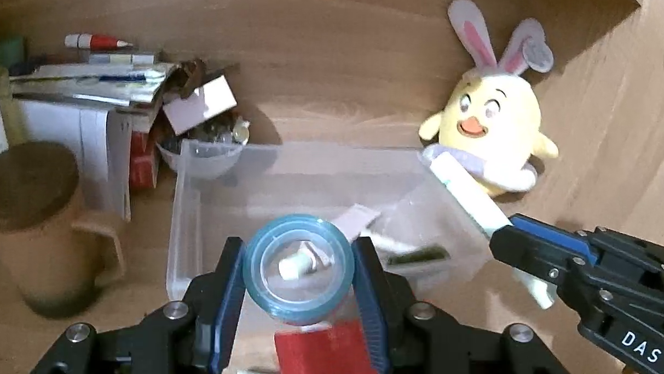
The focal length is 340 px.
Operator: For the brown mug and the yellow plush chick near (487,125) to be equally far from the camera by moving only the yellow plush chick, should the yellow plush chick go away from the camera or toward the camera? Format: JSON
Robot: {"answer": "toward the camera"}
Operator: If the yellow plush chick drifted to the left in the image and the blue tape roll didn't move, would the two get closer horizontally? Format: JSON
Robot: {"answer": "yes"}
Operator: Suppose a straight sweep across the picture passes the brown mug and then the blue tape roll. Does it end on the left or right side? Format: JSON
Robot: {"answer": "right"}
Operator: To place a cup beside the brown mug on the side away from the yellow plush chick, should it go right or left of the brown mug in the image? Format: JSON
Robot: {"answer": "left"}
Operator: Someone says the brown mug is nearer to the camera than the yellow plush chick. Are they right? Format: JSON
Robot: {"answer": "yes"}
